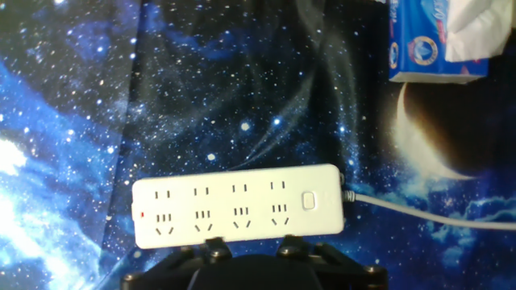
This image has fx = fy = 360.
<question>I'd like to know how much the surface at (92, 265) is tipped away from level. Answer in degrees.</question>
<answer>~0°</answer>
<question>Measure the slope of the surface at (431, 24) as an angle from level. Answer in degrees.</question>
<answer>~1°</answer>
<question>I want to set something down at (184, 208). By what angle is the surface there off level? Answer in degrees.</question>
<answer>~2°</answer>
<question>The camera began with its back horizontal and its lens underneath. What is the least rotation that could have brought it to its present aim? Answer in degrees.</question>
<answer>~1°</answer>
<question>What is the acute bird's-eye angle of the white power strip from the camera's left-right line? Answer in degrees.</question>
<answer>~4°</answer>
